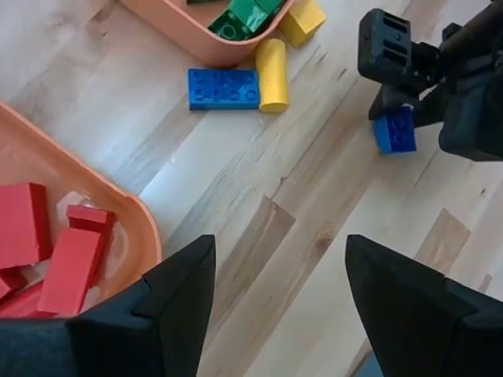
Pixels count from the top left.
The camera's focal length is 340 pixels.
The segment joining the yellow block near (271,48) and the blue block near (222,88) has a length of 5.9 centimetres.
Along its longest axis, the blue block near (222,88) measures 6.2 centimetres.
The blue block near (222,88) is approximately 3.5 centimetres in width.
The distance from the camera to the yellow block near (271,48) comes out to 31.1 centimetres.
